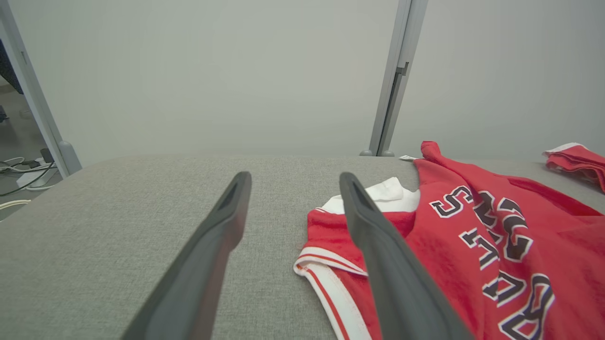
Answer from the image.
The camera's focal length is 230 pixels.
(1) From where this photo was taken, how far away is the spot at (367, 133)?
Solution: 69.9 centimetres
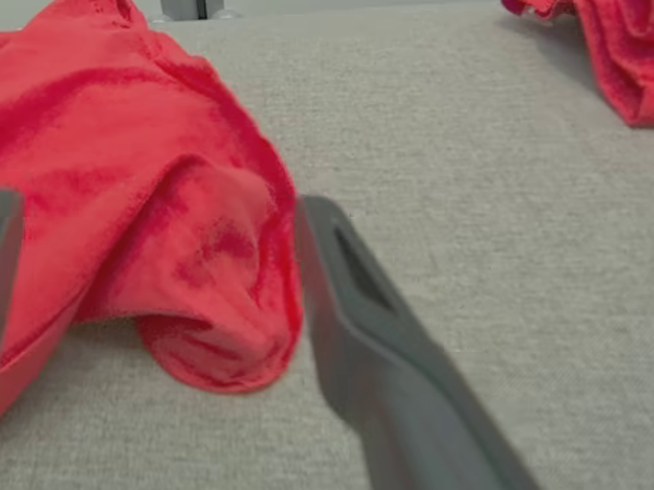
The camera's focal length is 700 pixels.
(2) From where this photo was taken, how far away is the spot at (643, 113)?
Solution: 27.3 centimetres
